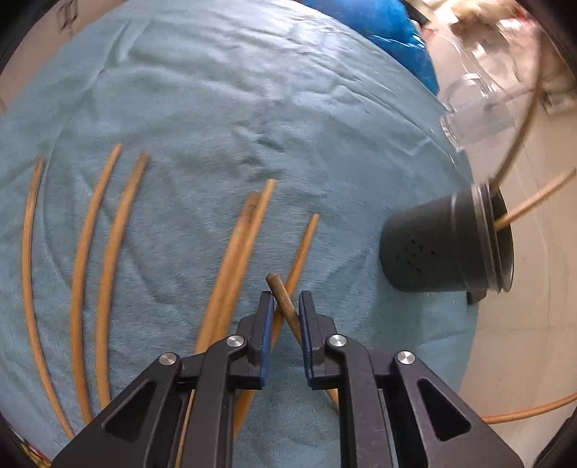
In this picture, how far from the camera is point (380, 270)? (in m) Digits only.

0.171

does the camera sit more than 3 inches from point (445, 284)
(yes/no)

yes

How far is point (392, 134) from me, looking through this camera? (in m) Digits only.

0.213

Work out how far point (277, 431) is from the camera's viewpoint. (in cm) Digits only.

11.4

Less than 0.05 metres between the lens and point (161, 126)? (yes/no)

no

